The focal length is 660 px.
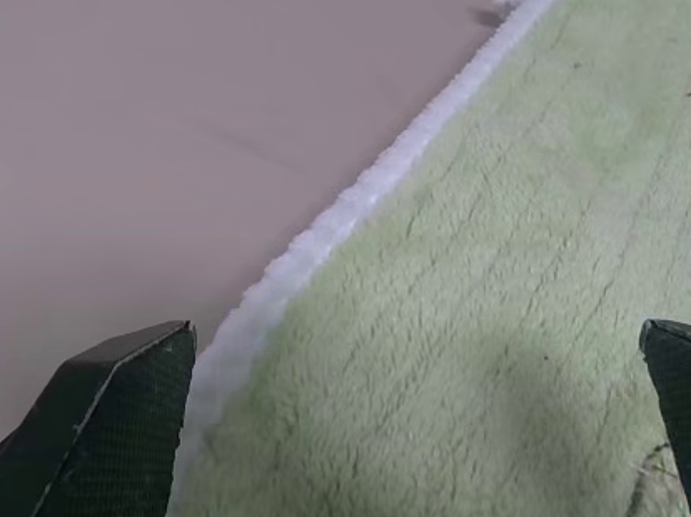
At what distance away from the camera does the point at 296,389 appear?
12.3 cm

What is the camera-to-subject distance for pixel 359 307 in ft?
0.459

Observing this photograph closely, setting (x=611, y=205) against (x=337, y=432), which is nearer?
(x=337, y=432)

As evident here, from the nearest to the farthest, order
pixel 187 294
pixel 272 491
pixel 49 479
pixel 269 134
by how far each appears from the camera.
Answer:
1. pixel 49 479
2. pixel 272 491
3. pixel 187 294
4. pixel 269 134

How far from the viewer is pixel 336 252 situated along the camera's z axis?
0.154 metres

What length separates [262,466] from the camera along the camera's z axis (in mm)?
112

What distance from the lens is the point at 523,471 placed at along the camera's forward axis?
119mm

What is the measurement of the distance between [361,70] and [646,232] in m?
0.121

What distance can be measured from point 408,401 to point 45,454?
75mm

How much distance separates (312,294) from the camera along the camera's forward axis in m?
0.141

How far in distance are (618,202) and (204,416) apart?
0.126 m

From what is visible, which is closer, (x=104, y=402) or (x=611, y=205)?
(x=104, y=402)

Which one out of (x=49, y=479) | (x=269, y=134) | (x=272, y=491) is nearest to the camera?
(x=49, y=479)

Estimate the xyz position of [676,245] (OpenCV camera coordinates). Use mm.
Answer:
(86, -3, 169)

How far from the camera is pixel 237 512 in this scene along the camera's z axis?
0.108 m

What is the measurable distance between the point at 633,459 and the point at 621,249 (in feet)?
0.201

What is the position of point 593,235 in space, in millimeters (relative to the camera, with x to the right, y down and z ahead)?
(63, -6, 167)

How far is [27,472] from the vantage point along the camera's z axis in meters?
0.061

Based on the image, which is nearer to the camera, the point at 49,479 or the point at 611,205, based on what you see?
the point at 49,479

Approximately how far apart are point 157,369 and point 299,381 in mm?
41

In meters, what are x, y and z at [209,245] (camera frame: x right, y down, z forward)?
(-0.036, -0.003, 0.175)

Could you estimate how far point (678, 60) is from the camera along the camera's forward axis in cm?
24.2

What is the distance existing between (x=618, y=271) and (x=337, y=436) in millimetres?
85
